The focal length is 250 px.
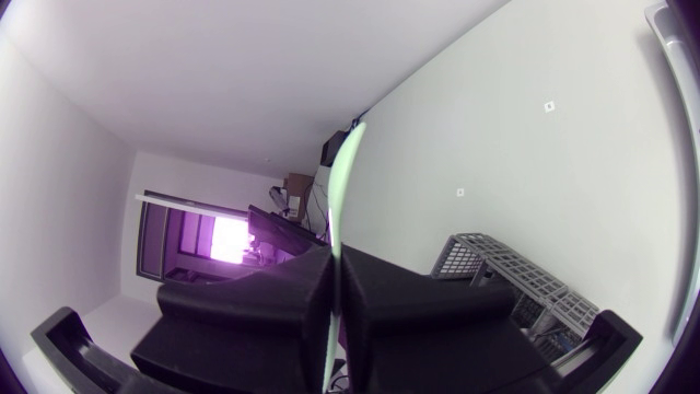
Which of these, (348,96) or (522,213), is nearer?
(522,213)

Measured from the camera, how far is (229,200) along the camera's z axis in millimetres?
2634

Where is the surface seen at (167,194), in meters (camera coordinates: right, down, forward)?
(-2.003, 0.114, 2.398)

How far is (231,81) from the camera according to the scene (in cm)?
83.5

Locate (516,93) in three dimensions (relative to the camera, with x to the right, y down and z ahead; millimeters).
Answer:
(299, -154, 322)

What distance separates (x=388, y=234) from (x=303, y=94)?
61.2cm

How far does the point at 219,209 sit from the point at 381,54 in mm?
2549

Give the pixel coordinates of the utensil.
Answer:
[339,183]

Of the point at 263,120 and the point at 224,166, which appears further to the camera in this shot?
the point at 224,166

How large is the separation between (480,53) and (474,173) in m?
0.259

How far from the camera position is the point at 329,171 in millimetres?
1303

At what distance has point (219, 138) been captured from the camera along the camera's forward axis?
5.148ft

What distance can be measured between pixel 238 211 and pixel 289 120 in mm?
1840

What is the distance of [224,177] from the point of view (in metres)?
2.631

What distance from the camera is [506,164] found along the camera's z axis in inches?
13.25

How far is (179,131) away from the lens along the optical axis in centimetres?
146.4

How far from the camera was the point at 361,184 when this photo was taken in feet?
2.912

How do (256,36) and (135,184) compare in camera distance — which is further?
(135,184)
